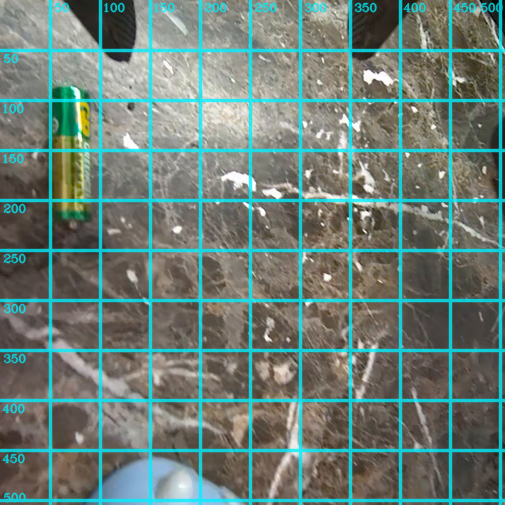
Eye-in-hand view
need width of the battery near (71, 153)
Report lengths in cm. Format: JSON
{"answer_cm": 1.5}

